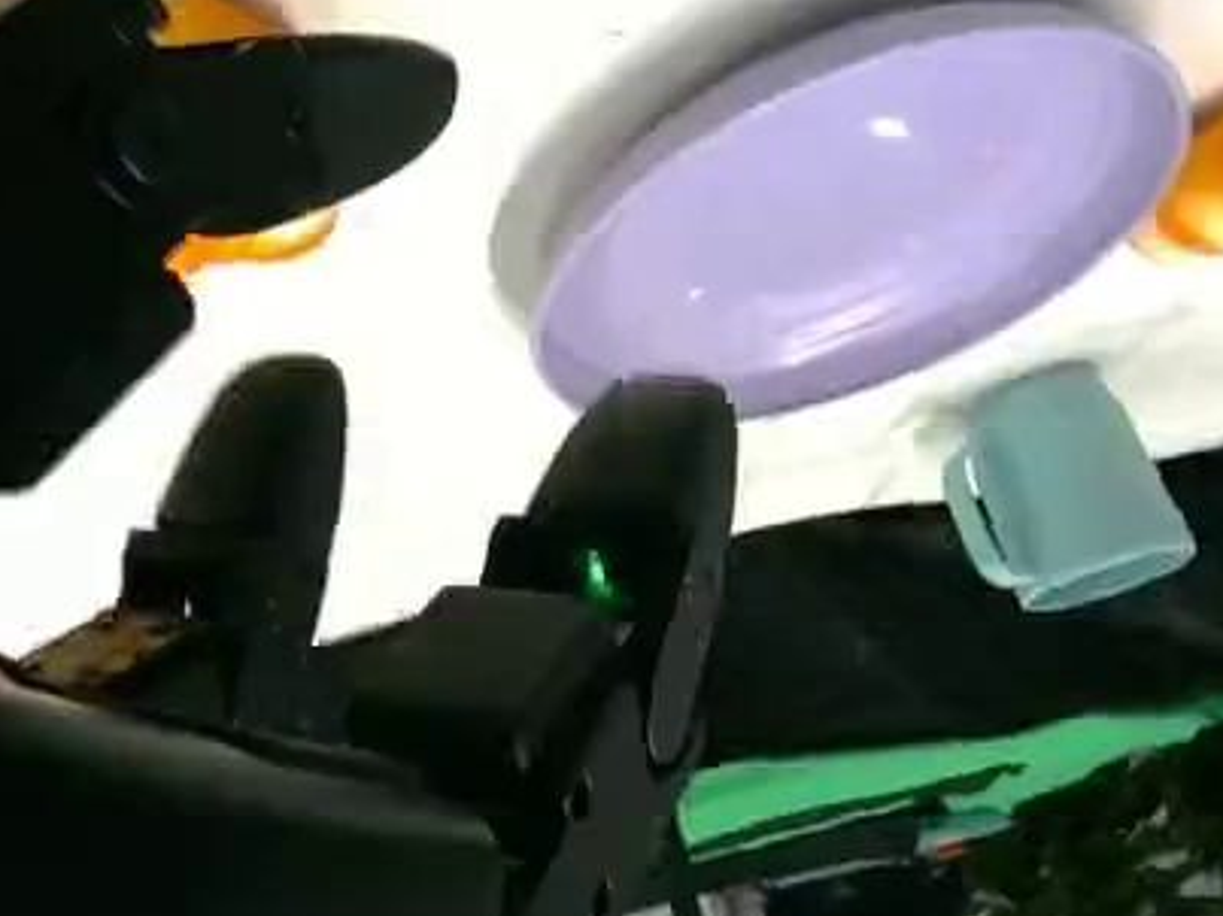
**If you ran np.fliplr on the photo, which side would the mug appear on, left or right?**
Left

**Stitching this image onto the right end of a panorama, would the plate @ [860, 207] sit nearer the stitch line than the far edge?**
No

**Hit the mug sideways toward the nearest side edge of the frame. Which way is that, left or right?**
Right

